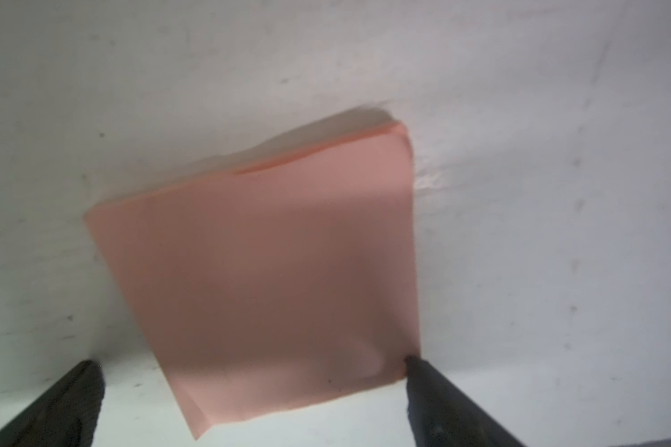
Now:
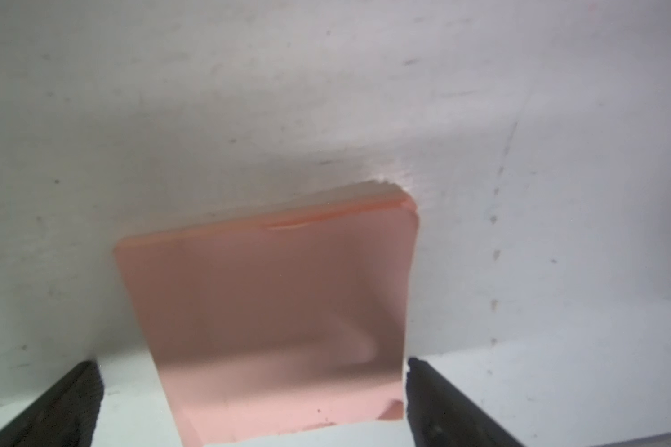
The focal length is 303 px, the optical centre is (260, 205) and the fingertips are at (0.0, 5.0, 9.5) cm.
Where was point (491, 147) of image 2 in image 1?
[575, 75]
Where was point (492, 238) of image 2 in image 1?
[573, 187]
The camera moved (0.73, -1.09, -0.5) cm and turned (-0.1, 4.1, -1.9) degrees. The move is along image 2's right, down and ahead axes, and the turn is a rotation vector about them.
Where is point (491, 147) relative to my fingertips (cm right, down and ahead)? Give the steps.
Same point in image 1: (575, 75)
Lens distortion: small
Corrected for the turn = (575, 75) rotated by (0.1, -4.1, 1.9) degrees = (537, 93)
Disparity in y = 93 - 147 = -54 px
Pixels from centre = 93 - 205 = -112 px
Depth = (focal length * move down - pixels from centre * move ahead) / disparity = (303 * (-1.09) - (-112) * (-0.5)) / (-54) = (-330.27 - 56) / (-54) = -386.27 / (-54) = 7.2 cm
Right of the camera = (x - centre x) * depth / focal length = (491 - 260) * 7.2 / 303 = 5.5 cm
Down from the camera = (y - centre y) * depth / focal length = (147 - 205) * 7.2 / 303 = -1.4 cm
Offset = (right, down, depth) - fingertips = (5.5, -1.4, 7.2) - (0.0, 5.0, 9.5) = (5.5, -6.4, -2.3) cm
Is that point where the fingertips would close? no
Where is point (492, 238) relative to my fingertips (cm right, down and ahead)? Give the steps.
Same point in image 1: (573, 187)
Lens distortion: small, but non-square pixels can throw off triangulation
Depth: about 8.7 cm
Right of the camera = (x - centre x) * depth / focal length = (492 - 260) * 8.7 / 303 = 6.7 cm
Down from the camera = (y - centre y) * depth / focal length = (238 - 205) * 8.7 / 303 = 0.9 cm
Offset = (right, down, depth) - fingertips = (6.7, 0.9, 8.7) - (0.0, 5.0, 9.5) = (6.7, -4.1, -0.8) cm
Is that point where the fingertips would close? no
